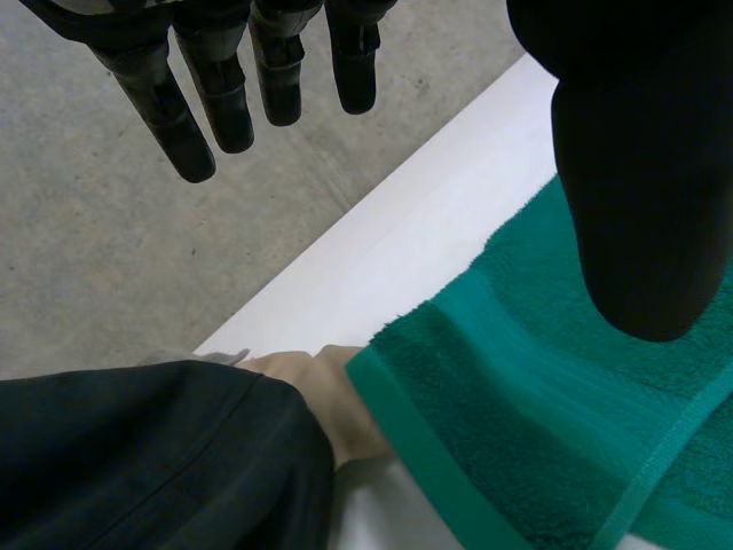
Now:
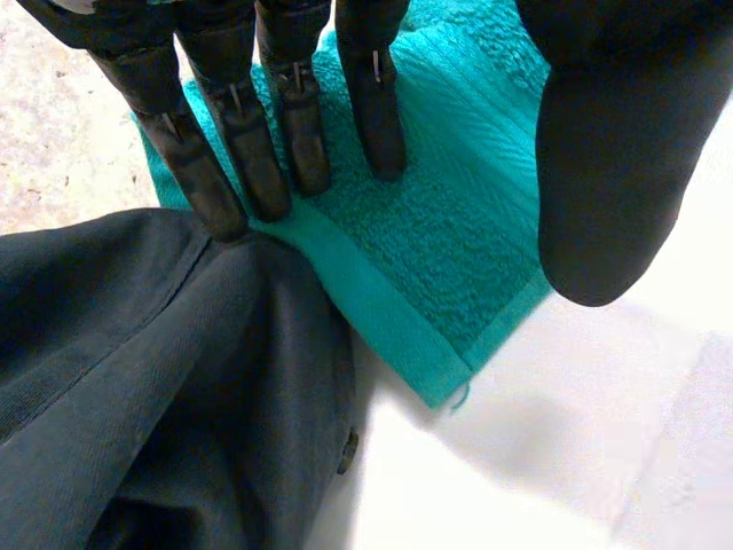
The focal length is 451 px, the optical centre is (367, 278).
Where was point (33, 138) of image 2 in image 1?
[125, 205]
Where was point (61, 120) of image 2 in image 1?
[150, 195]
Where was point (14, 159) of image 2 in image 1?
[104, 220]
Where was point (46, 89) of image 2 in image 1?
[147, 170]
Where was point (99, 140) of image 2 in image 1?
[175, 216]
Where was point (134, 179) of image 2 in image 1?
[194, 252]
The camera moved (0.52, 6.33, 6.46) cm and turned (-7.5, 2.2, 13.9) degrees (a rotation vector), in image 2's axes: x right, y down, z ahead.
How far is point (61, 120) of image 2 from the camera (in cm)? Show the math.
In image 1: (150, 195)
Lens distortion: small
With the camera's turn undone = (150, 195) rotated by (7.5, -2.2, -13.9) degrees = (101, 191)
Shift in y = 191 − 120 = 71 px
Pixels from centre = 191 − 278 = -87 px
Depth = (focal length × move down − pixels from centre × move ahead) / shift = (451 × 6.33 − (-87) × 6.46) / 71 = (2854.83 − (-562.02)) / 71 = 3416.85 / 71 = 48.1 cm
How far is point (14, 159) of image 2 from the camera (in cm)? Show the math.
In image 1: (104, 220)
Lens distortion: small
With the camera's turn undone = (104, 220) rotated by (7.5, -2.2, -13.9) degrees = (62, 228)
Shift in y = 228 − 159 = 69 px
Pixels from centre = 228 − 278 = -50 px
Depth = (focal length × move down − pixels from centre × move ahead) / shift = (451 × 6.33 − (-50) × 6.46) / 69 = (2854.83 − (-323)) / 69 = 3177.83 / 69 = 46.1 cm
